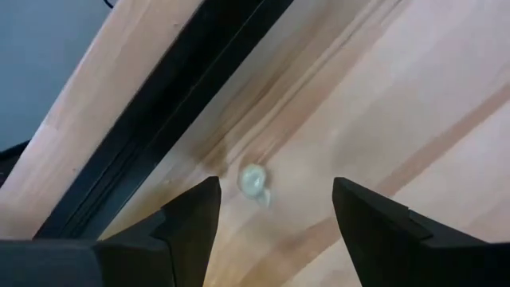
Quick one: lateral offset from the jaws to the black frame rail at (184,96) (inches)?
1.4in to the left
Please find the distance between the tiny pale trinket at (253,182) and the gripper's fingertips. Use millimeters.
roughly 13mm
